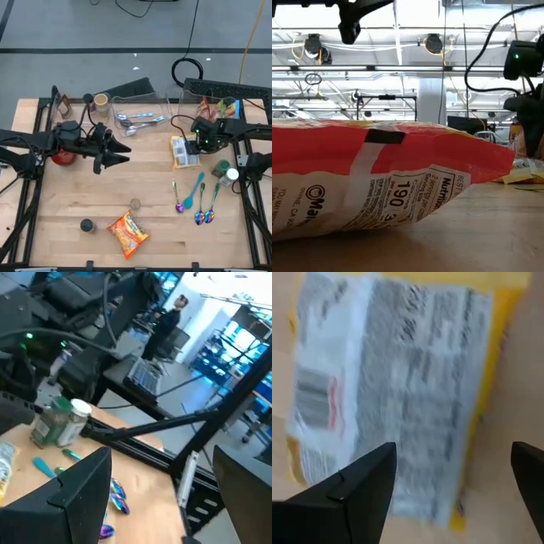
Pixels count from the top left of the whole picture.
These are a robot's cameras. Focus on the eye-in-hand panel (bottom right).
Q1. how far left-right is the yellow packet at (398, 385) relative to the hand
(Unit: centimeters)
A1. Left by 2.4 cm.

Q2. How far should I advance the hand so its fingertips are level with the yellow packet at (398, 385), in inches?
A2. Around 0.4 in.

